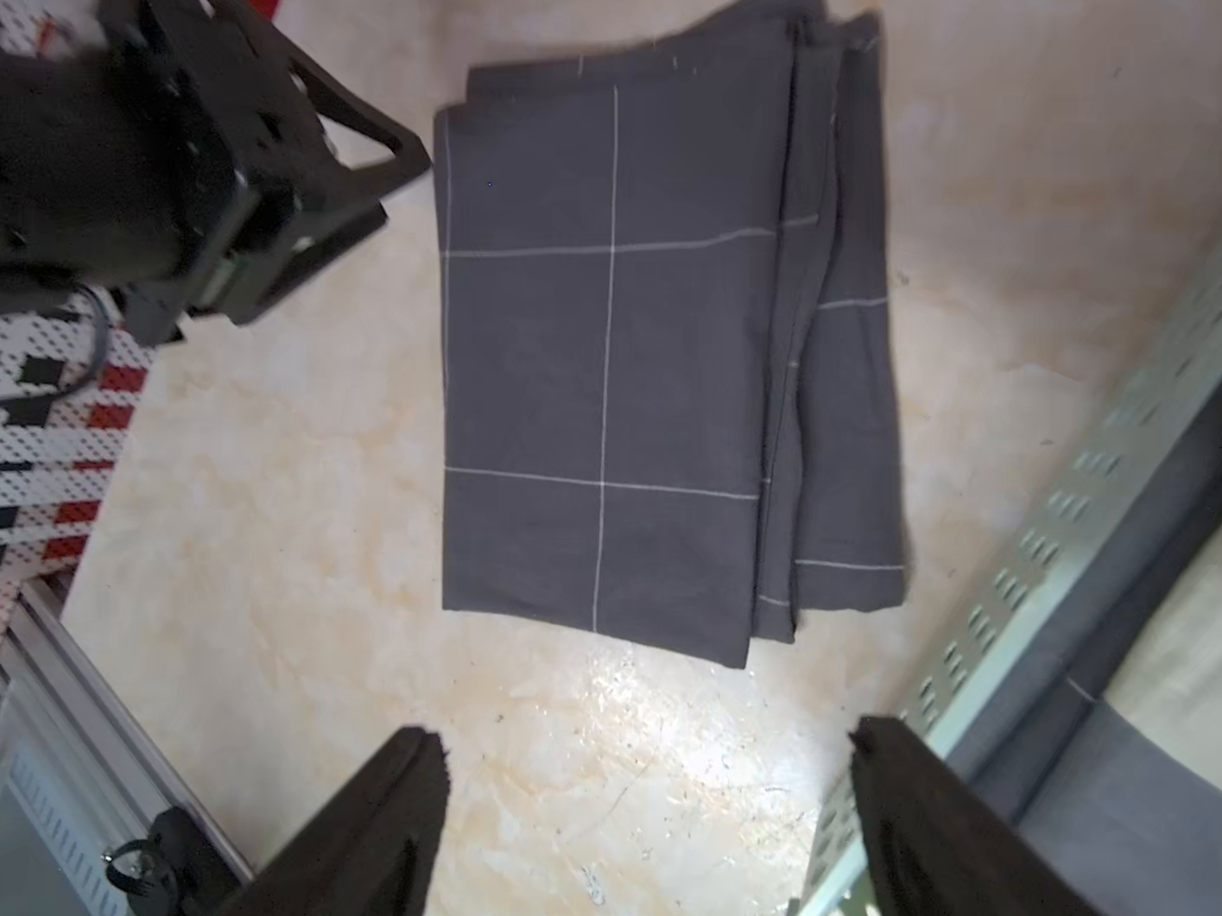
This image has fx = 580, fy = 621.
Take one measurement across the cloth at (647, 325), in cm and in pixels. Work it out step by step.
True span ≈ 20.5 cm
Edges: (443, 336), (886, 314)
Span in the image = √((886 - 443)² + (336 - 314)²) = 444 px
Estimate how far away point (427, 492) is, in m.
0.307
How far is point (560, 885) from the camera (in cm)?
27.5
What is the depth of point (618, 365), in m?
0.251
